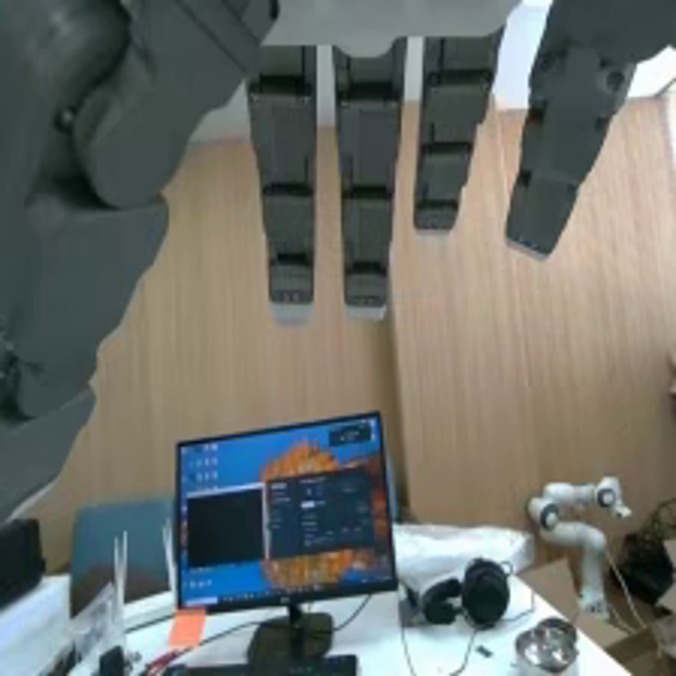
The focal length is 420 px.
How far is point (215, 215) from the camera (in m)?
2.83
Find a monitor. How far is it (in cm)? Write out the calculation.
Pixel: (294, 514)
Edges: (180, 542), (390, 523)
Span in pixels = sqrt((390 - 180)^2 + (542 - 523)^2) = 211 px
Physical span ≈ 53.1 cm
Distance = focal length * physical span / span in pixels = 420 * 53.1 / 211 = 105.7 cm
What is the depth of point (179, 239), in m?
2.79
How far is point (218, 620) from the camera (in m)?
1.16
